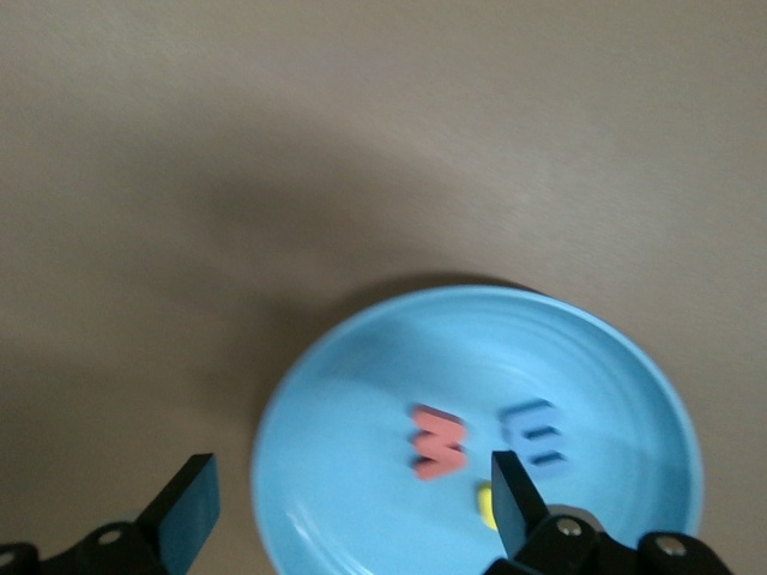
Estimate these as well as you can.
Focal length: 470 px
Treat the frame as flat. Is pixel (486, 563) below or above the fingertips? Below
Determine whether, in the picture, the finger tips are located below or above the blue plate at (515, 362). Below
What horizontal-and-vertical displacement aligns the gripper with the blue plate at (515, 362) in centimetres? Right by 7.1 centimetres / up by 2.1 centimetres
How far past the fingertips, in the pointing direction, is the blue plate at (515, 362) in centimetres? 5.0 centimetres
